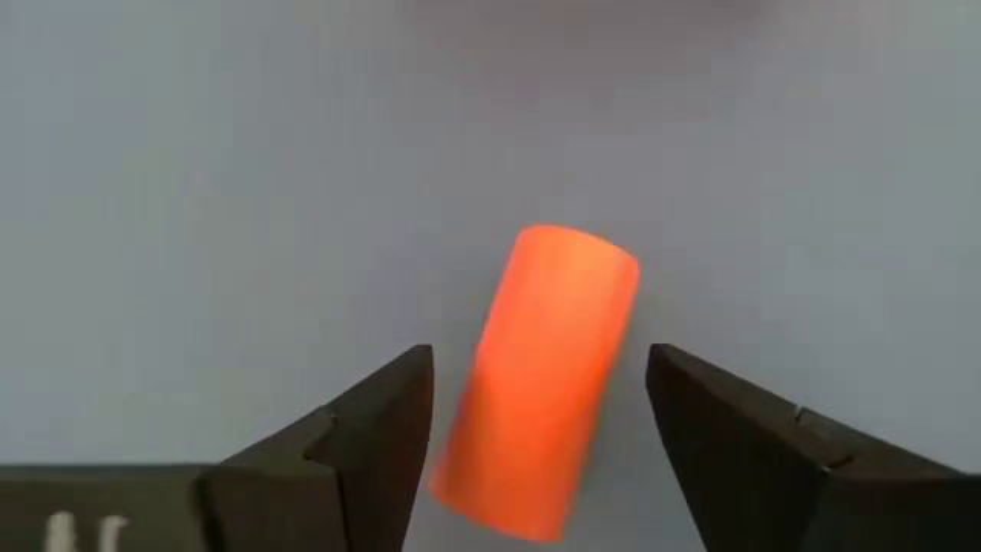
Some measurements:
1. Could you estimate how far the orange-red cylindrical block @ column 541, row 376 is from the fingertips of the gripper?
1.2 centimetres
